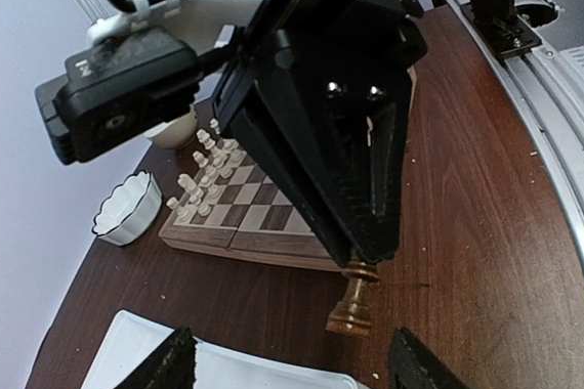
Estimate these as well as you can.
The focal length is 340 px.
The estimated depth of the white tray at pixel (231, 377) from the camera is 25.2 cm.
The arm's lateral step to align the jaws with the white tray at pixel (231, 377) is 5.1 cm left.
